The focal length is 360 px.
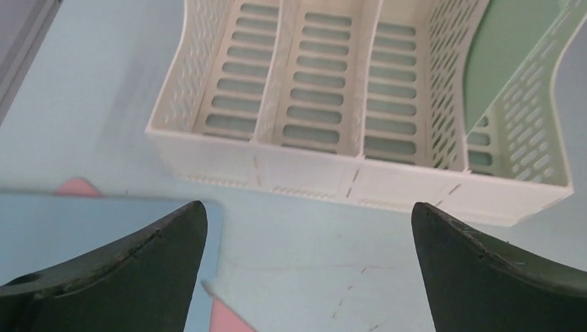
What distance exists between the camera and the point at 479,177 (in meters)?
0.26

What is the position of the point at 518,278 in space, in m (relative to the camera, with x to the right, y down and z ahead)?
(0.046, 0.023, 0.071)

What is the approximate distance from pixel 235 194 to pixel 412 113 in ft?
0.68

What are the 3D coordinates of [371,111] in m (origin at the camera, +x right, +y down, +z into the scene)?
(0.084, -0.059, 0.385)

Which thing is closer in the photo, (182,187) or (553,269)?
(553,269)

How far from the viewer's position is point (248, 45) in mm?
417

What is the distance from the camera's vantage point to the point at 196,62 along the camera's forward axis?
1.158ft

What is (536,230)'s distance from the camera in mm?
334

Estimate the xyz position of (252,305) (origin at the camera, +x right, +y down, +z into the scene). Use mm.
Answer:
(-34, 117, 303)

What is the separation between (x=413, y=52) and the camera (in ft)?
1.38

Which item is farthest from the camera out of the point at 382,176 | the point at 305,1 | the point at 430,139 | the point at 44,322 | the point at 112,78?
the point at 305,1

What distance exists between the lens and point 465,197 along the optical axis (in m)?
0.29

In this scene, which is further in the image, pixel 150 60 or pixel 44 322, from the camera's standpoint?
pixel 150 60

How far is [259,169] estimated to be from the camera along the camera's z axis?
0.990 ft

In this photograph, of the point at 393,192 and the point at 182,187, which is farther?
the point at 182,187

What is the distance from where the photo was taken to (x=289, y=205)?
342mm

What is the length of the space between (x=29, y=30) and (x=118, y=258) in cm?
49.6

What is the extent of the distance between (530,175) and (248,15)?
1.145ft

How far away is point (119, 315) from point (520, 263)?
0.09 meters

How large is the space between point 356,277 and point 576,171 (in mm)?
264

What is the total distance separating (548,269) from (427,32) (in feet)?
1.34

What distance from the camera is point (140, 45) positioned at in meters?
0.42

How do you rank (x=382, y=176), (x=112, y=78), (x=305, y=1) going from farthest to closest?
1. (x=305, y=1)
2. (x=112, y=78)
3. (x=382, y=176)
